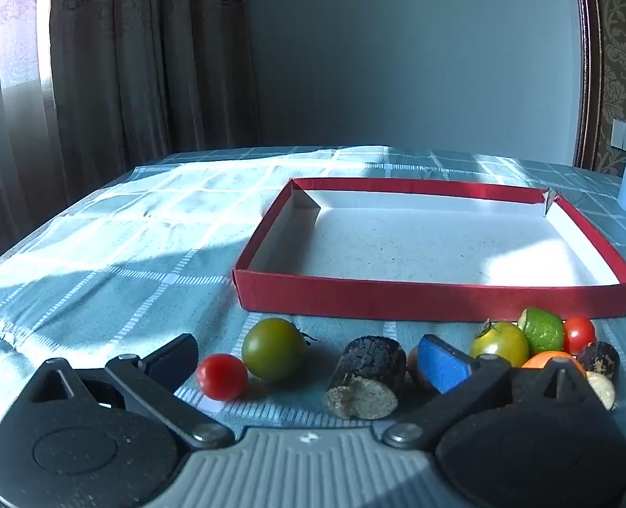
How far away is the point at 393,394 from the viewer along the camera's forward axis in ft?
0.448

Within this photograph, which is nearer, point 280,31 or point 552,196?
point 552,196

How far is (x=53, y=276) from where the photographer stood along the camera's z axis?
0.272 m

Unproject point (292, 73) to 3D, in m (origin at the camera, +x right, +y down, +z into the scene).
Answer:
(-0.077, -0.705, 1.164)

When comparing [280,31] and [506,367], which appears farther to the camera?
[280,31]

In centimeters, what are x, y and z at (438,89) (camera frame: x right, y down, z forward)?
(43.1, -56.3, 98.8)

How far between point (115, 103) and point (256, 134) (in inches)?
26.74

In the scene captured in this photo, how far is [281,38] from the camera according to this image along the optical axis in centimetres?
110.6

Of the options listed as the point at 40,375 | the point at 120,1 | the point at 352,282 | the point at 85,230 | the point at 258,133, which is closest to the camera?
the point at 40,375

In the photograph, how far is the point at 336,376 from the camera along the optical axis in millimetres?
146

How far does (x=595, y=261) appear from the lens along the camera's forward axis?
0.766ft

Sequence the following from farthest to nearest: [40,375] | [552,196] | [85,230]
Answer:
1. [85,230]
2. [552,196]
3. [40,375]

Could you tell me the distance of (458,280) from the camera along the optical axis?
24.5cm

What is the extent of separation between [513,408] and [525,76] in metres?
1.183

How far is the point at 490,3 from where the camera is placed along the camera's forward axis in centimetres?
74.8

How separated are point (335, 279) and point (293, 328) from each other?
0.130 feet

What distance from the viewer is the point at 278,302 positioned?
0.217 m

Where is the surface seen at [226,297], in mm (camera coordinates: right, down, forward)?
(-63, 32, 239)

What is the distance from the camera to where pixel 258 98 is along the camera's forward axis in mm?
1271

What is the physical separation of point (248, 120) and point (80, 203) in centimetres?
96.4

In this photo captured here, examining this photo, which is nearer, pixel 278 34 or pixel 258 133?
pixel 278 34

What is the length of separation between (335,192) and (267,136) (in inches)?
42.92

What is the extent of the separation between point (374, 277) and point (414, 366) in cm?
10.0
